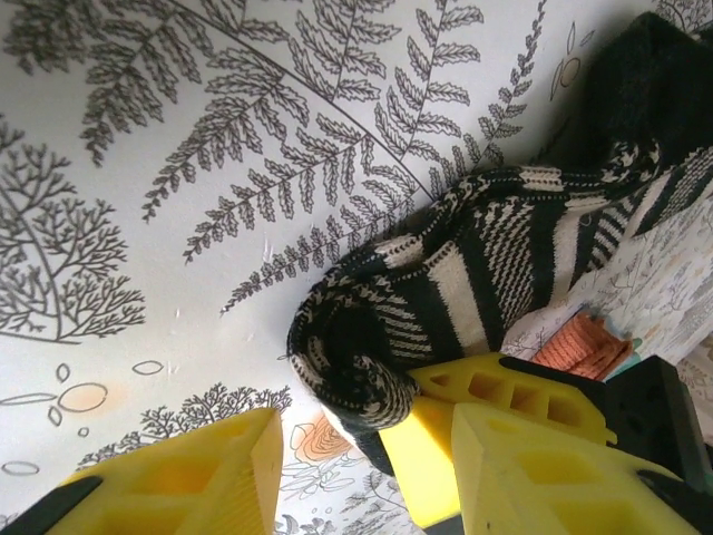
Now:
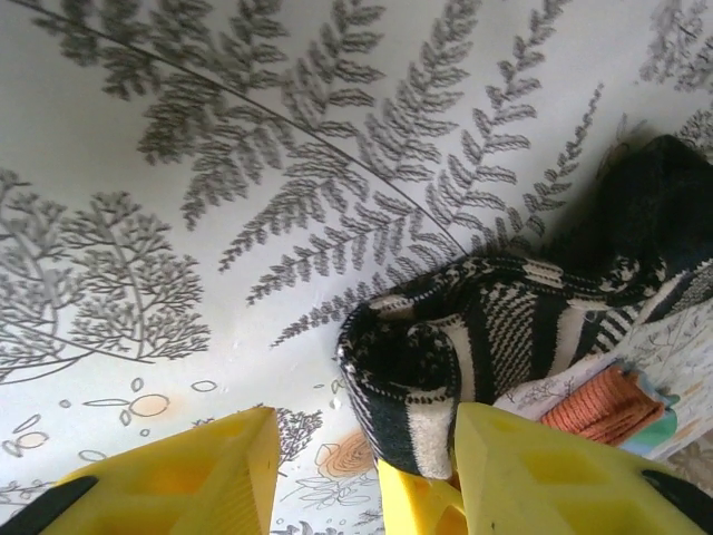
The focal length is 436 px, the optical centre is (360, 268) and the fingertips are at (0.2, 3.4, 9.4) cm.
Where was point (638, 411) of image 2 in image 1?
[610, 352]
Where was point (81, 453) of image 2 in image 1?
[5, 466]
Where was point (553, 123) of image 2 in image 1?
[501, 30]
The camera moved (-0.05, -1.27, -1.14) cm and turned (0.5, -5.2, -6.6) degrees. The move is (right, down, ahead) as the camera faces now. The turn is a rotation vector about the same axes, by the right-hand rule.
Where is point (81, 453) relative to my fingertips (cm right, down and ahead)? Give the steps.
In image 1: (5, 466)
Lens distortion: small
Corrected for the turn = (5, 466) rotated by (-0.5, 5.2, 6.6) degrees = (47, 420)
Disparity in x = 47 - 81 = -34 px
Pixels from centre = 47 - 360 = -313 px
Depth = (focal length * move right - pixels from centre * move ahead) / disparity = (436 * (-0.05) - (-313) * (-1.14)) / (-34) = (-21.8 - 356.82) / (-34) = -378.62 / (-34) = 11.1 cm
Right of the camera = (x - centre x) * depth / focal length = (81 - 360) * 11.1 / 436 = -7.1 cm
Down from the camera = (y - centre y) * depth / focal length = (453 - 268) * 11.1 / 436 = 4.7 cm
Offset = (right, down, depth) - fingertips = (-7.1, 4.7, 11.1) - (0.2, 3.4, 9.4) = (-7.3, 1.3, 1.7) cm
Is that point where the fingertips would close? no
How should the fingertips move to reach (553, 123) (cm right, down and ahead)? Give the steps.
In image 1: (501, 30)
Lens distortion: small
Corrected for the turn = (501, 30) rotated by (-0.5, 5.2, 6.6) degrees = (573, 47)
Disparity in y = 47 - 123 = -76 px
Pixels from centre = 47 - 268 = -221 px
Depth = (focal length * move down - pixels from centre * move ahead) / disparity = (436 * (-1.27) - (-221) * (-1.14)) / (-76) = (-553.72 - 251.94) / (-76) = -805.66 / (-76) = 10.6 cm
Right of the camera = (x - centre x) * depth / focal length = (553 - 360) * 10.6 / 436 = 4.7 cm
Down from the camera = (y - centre y) * depth / focal length = (123 - 268) * 10.6 / 436 = -3.5 cm
Offset = (right, down, depth) - fingertips = (4.7, -3.5, 10.6) - (0.2, 3.4, 9.4) = (4.5, -6.9, 1.2) cm
Is that point where the fingertips would close? no
